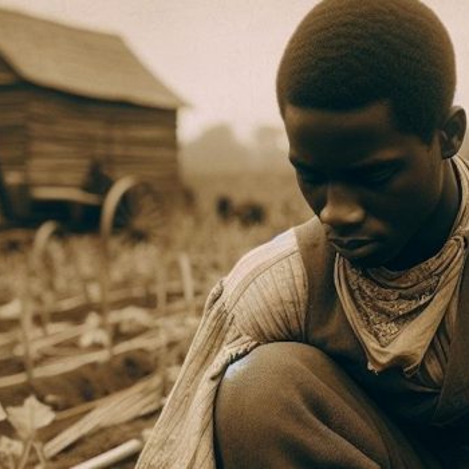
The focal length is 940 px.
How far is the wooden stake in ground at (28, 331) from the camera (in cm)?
313.2
